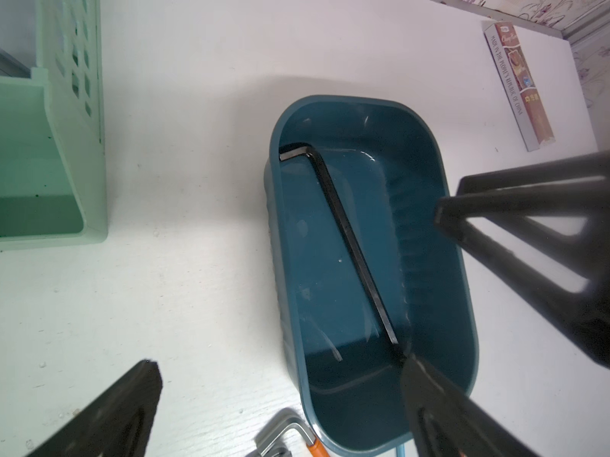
How much distance separates the camera from the plain black hex key at [352, 245]? Use a full sentence.
Answer: Seen from the camera, the plain black hex key at [352, 245] lies at a depth of 26.3 cm.
Measure the brown printed carton at [519, 86] to the plain black hex key at [352, 245], straight line. Use a full sentence.
Answer: The estimated distance from the plain black hex key at [352, 245] to the brown printed carton at [519, 86] is 38.9 cm.
Give me the depth of the brown printed carton at [519, 86]. Use a full sentence.
Answer: Measured from the camera, the brown printed carton at [519, 86] is 42.2 cm away.
Is pixel [81, 24] farther from the camera than pixel [115, 421], or is it the other way around? Use a full sentence.
Answer: Of the two, pixel [81, 24] and pixel [115, 421], the farther is pixel [81, 24].
From where this photo was taken, how far away is pixel [277, 395]? Tell me briefly.
Answer: The image puts pixel [277, 395] at a depth of 22.3 cm.
